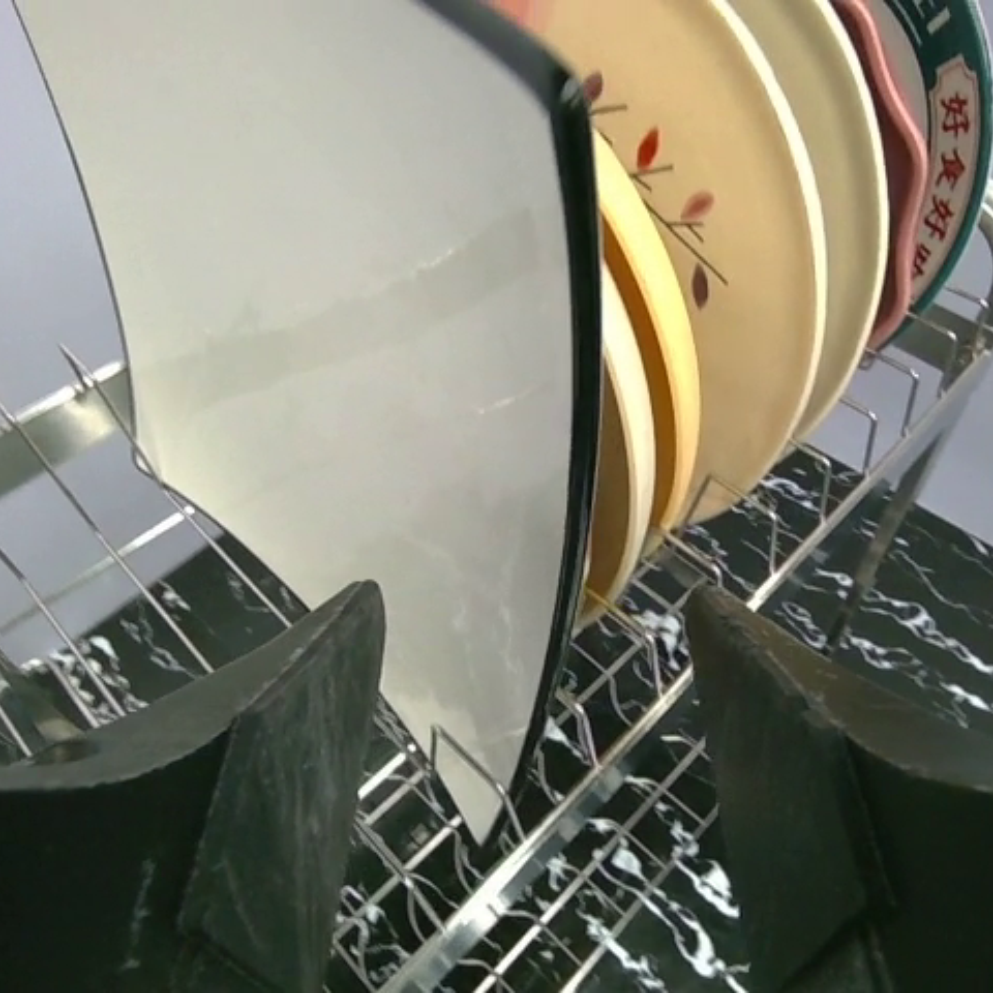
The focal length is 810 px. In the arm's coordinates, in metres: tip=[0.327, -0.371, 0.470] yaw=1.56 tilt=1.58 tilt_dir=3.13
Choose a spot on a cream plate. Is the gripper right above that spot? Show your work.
Cream plate: at (801, 36)
Where the gripper would land: (543, 679)
Gap right in the image: about 0.067 m
Gap up in the image: about 0.153 m
Image right, in the arm's axes = (cos(yaw), sin(yaw)) = (cos(1.56), sin(1.56)) = (0.011, 1.000)
Image up, in the arm's axes = (-sin(yaw), cos(yaw)) = (-1.000, 0.011)
Move = gap right * image right + gap up * image up = 0.067 * (0.011, 1.000) + 0.153 * (-1.000, 0.011) = (-0.152, 0.069) m
Target = tip + move = (0.327, -0.371) + (-0.152, 0.069) = (0.175, -0.302) m
Length of the move = sqrt((-0.152)^2 + 0.069^2) = 0.167 m
Lined up (within 0.02 m)? 0.167 >= 0.02, so no
